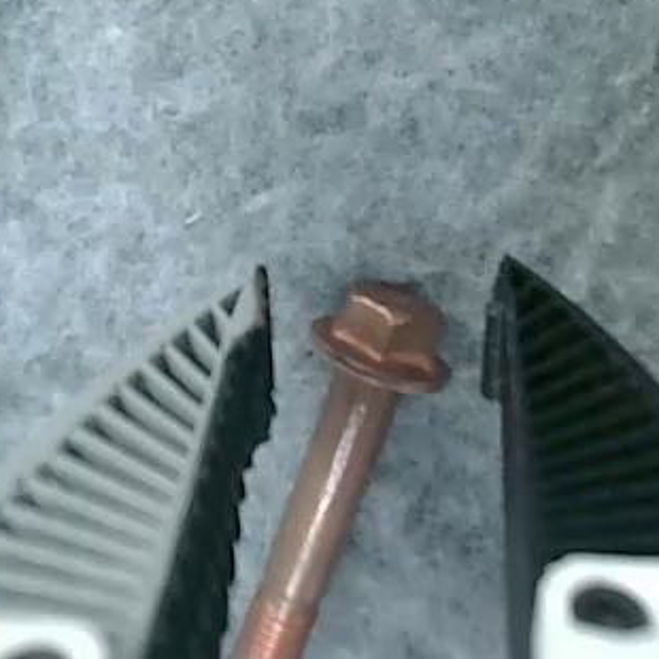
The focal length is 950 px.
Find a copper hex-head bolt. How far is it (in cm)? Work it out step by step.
Pixel: (383, 339)
Edges: (301, 657), (397, 284)
Apparent size = √((397 − 301)² + (657 − 284)²) = 385 px
True size ≈ 5.3 cm
Depth = focal length × true size / apparent size = 950 × 5.3 / 385 = 13.1 cm
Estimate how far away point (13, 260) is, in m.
0.127
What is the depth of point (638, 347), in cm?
13.3
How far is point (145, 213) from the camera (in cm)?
12.6
